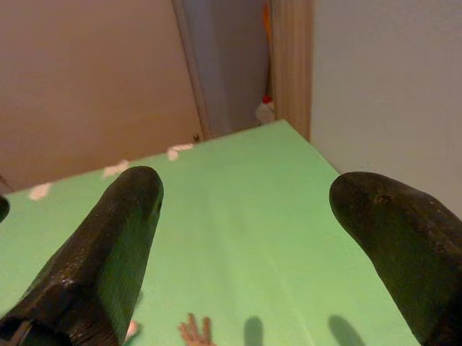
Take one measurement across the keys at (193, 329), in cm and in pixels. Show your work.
True size ≈ 3.3 cm
Endpoints: (179, 329), (211, 329)
Apparent size = 211 - 179 = 32 px
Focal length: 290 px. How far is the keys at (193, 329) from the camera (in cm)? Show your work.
Distance = focal length × true size / apparent size = 290 × 3.3 / 32 = 29.9 cm
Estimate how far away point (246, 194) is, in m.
0.464
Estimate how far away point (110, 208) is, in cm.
7.3
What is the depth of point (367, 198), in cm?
8.2
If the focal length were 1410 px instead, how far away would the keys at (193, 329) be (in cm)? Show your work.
Distance = focal length × true size / apparent size = 1410 × 3.3 / 32 = 145.4 cm
